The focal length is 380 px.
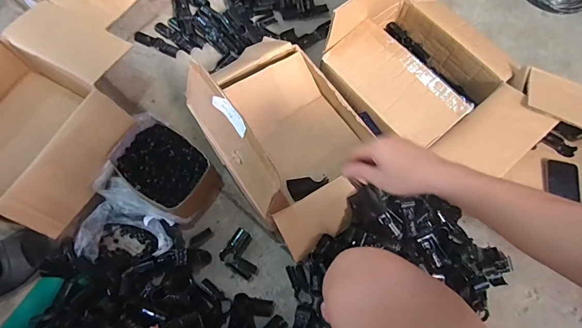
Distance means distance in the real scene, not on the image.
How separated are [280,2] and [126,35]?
42.4cm

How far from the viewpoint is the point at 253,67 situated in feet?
2.76

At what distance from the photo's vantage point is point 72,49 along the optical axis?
839mm

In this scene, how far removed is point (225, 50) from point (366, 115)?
0.42 m

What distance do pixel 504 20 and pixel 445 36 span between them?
0.31 metres

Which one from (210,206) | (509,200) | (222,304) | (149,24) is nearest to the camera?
(509,200)

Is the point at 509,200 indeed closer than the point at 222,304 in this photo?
Yes

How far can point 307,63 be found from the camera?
0.85 metres

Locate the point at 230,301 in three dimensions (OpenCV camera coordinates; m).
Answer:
(-0.125, 0.283, 0.776)

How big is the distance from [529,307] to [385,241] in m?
0.36

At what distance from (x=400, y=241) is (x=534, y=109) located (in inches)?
15.22

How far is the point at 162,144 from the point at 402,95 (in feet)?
1.75

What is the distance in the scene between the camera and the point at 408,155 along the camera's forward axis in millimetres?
477

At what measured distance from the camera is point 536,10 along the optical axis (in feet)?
3.52

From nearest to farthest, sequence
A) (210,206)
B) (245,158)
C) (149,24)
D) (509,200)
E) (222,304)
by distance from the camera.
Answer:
1. (509,200)
2. (245,158)
3. (222,304)
4. (210,206)
5. (149,24)

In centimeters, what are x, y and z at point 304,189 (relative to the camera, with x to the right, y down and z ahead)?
(2.8, 5.1, 76.5)

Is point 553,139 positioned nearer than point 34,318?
No

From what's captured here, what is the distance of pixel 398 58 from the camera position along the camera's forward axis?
80.0 cm

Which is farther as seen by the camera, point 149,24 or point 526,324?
point 149,24

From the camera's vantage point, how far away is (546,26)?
1.07m

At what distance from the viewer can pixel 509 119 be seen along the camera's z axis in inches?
30.32

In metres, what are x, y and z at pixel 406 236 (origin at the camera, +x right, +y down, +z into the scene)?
(0.230, 0.144, 0.752)

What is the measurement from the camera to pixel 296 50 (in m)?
0.85
